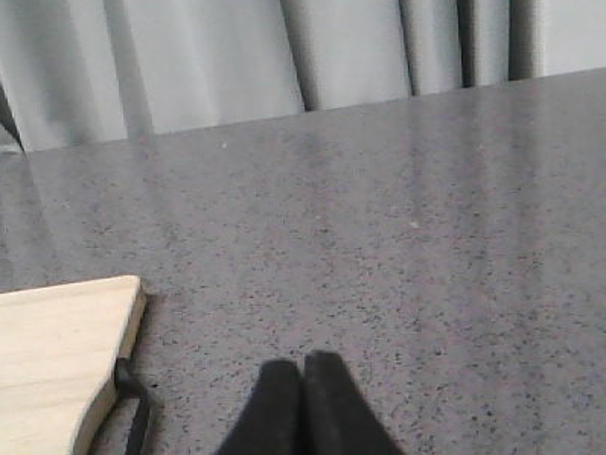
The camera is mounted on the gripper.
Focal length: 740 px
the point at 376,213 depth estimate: 53 centimeters
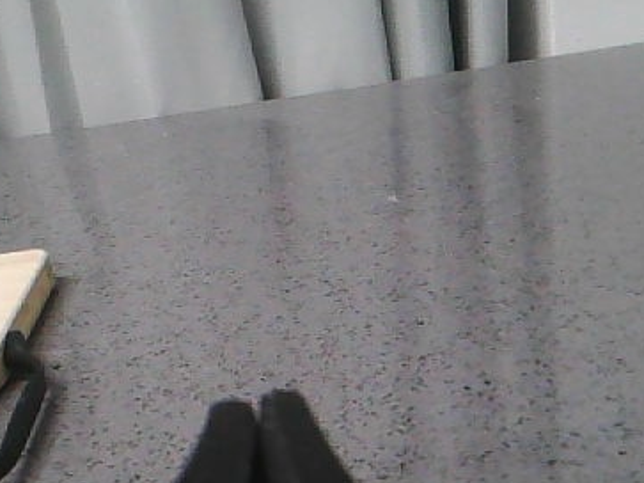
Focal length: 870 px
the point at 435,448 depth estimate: 27 centimeters
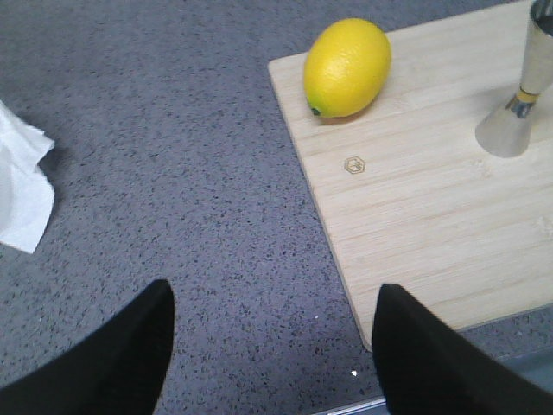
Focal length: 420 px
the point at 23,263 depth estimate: 35 centimeters
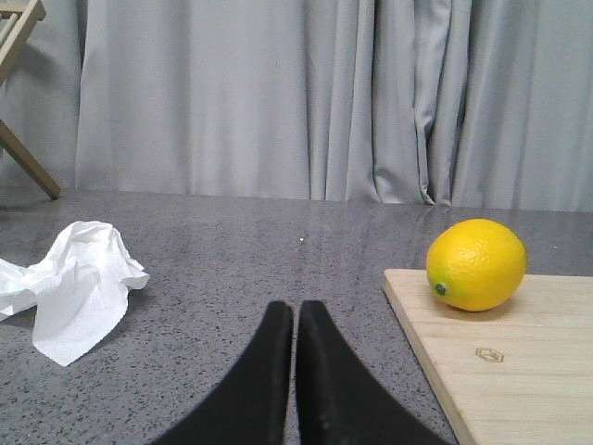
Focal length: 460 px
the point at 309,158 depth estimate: 75 centimeters
